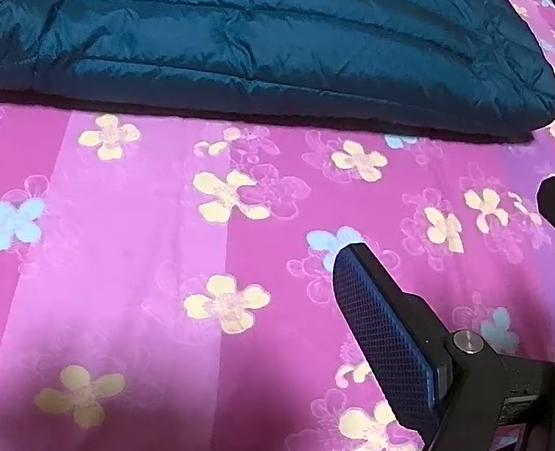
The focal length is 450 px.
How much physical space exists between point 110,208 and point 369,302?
18.9 centimetres

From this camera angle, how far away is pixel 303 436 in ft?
0.70

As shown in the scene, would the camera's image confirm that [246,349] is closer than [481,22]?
Yes

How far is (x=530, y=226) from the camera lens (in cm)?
34.1

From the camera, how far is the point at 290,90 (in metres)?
0.29

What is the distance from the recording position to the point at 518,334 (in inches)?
11.06

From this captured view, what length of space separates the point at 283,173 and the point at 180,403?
0.16 meters

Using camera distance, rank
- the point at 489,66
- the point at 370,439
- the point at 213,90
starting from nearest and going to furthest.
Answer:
the point at 370,439 < the point at 213,90 < the point at 489,66

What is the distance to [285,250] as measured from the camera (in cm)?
26.9

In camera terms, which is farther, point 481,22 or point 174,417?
point 481,22

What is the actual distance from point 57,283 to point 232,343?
3.85 inches

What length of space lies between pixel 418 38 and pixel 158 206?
0.23 meters

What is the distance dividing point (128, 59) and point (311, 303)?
0.18m

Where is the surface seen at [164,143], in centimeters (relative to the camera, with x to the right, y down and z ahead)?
(-7.4, -5.4, 28.5)

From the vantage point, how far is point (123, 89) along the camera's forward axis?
0.874ft

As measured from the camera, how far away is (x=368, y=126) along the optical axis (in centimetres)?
34.8

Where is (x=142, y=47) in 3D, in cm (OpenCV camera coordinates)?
(-8.2, -11.0, 25.4)

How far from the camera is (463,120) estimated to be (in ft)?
1.12

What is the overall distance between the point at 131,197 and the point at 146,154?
36mm

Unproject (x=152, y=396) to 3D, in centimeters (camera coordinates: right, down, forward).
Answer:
(-5.5, 8.6, 20.4)

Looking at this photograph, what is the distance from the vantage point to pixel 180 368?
0.22 metres

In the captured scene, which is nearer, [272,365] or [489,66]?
[272,365]

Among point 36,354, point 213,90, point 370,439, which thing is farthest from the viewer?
point 213,90
